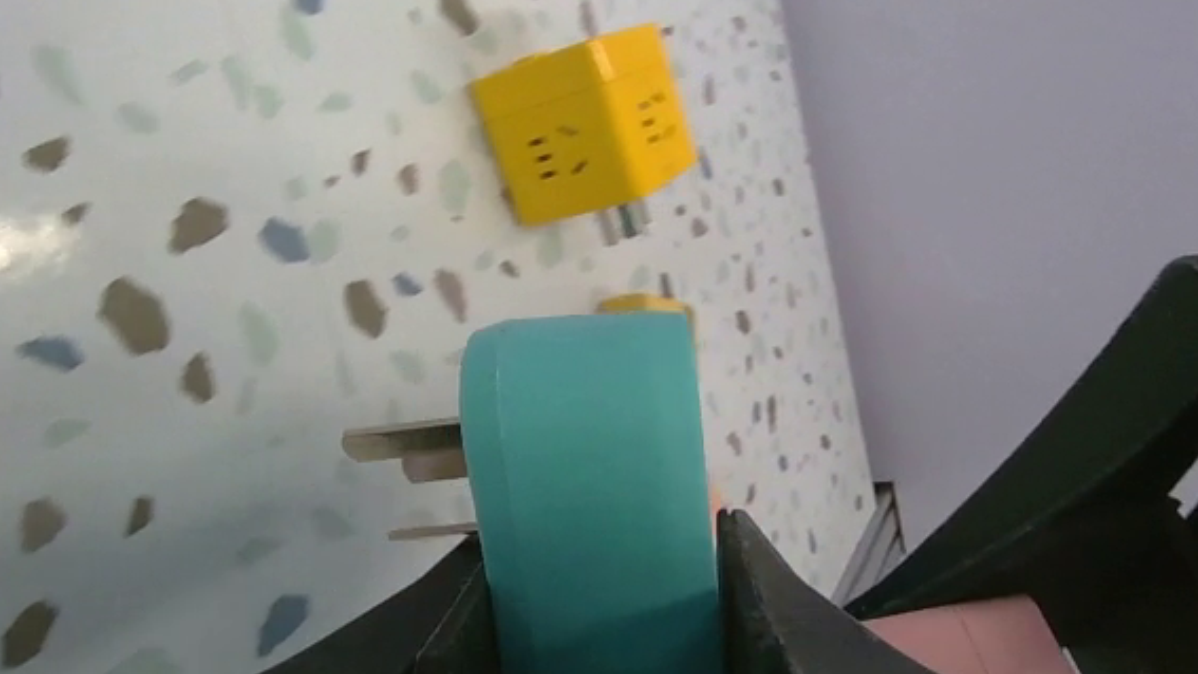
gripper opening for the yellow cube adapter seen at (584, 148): 8.0 cm
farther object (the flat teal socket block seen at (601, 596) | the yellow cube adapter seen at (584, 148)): the yellow cube adapter
